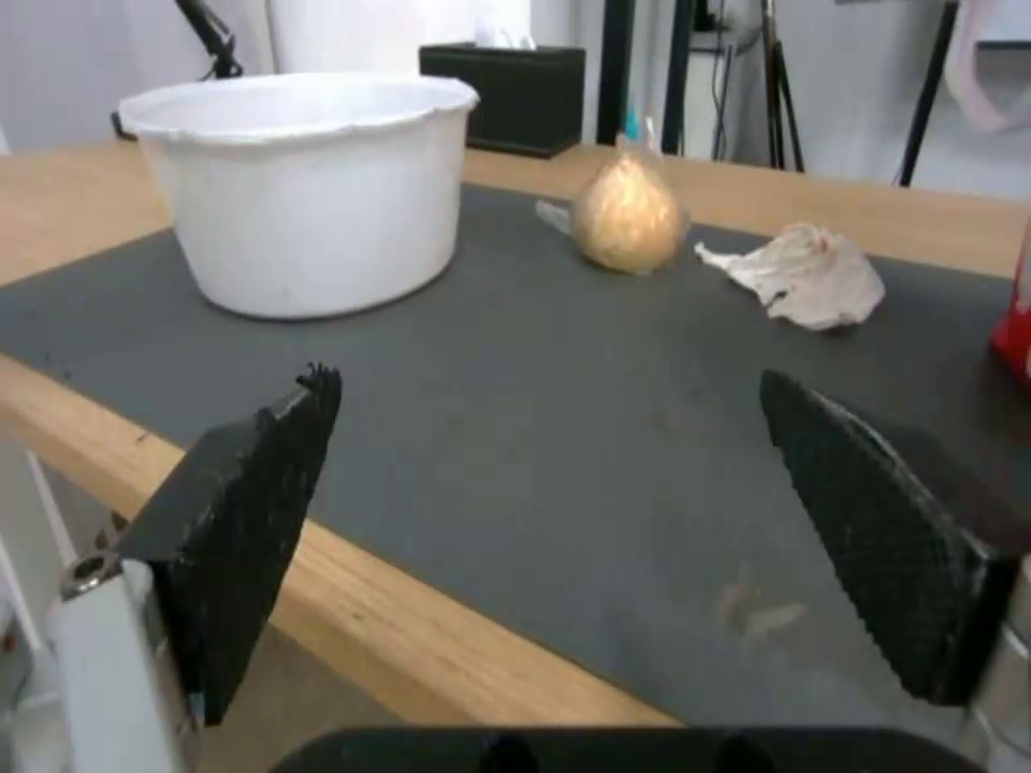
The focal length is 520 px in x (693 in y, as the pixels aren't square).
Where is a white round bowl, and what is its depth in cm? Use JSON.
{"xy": [309, 186], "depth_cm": 29.1}
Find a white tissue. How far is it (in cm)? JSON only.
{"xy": [814, 280], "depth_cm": 36.1}
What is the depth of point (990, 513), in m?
0.076
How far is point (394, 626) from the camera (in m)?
0.184
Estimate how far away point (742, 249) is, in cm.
44.4
